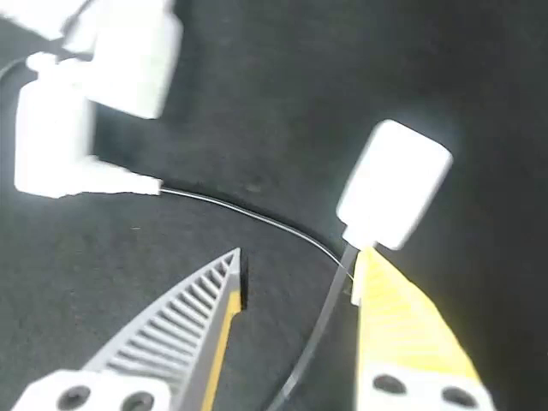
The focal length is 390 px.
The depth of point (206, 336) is 0.091 m.
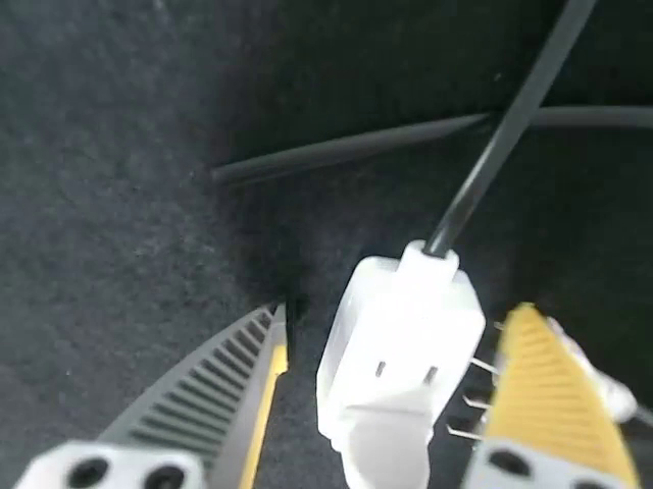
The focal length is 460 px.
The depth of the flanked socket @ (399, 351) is 0.101 m.
